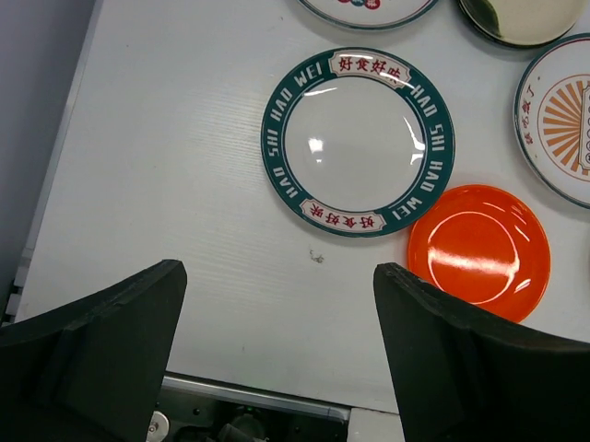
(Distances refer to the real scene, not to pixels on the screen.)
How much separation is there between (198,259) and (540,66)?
1.388ft

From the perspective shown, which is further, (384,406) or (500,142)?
(500,142)

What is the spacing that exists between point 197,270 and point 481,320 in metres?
0.319

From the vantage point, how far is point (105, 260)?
0.366 m

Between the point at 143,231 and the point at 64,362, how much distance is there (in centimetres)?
31.7

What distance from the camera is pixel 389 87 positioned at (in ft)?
1.279

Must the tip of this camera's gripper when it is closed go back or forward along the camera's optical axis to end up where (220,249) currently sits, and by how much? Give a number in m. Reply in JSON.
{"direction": "forward", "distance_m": 0.221}

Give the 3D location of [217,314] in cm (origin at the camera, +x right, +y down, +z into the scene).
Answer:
(-7.5, 8.9, 36.5)

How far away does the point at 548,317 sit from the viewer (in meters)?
0.376

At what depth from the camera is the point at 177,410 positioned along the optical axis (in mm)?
351

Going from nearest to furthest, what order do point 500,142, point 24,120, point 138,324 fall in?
point 138,324, point 24,120, point 500,142

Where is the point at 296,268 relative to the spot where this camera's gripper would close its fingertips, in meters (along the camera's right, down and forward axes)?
(0.011, 0.026, 0.222)

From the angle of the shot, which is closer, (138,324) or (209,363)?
(138,324)

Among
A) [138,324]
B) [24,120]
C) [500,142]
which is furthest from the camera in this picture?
[500,142]

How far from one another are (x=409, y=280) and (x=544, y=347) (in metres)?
0.055

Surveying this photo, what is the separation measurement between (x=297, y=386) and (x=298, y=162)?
0.752 ft

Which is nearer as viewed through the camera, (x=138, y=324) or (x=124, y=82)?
(x=138, y=324)

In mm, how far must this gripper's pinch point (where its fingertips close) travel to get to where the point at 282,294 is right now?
225

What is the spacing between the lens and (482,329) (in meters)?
0.076

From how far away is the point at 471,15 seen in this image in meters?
0.384

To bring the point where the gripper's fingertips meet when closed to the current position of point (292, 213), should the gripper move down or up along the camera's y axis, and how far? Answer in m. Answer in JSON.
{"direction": "up", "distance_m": 0.031}

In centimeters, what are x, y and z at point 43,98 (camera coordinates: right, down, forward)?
(-26.2, -13.6, 37.7)

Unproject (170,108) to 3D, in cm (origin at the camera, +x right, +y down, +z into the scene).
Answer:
(-12.9, -12.6, 38.2)

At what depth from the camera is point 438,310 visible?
89 mm

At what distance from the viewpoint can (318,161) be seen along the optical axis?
0.381 m

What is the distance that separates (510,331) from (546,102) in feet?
1.405

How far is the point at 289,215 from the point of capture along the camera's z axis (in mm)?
376
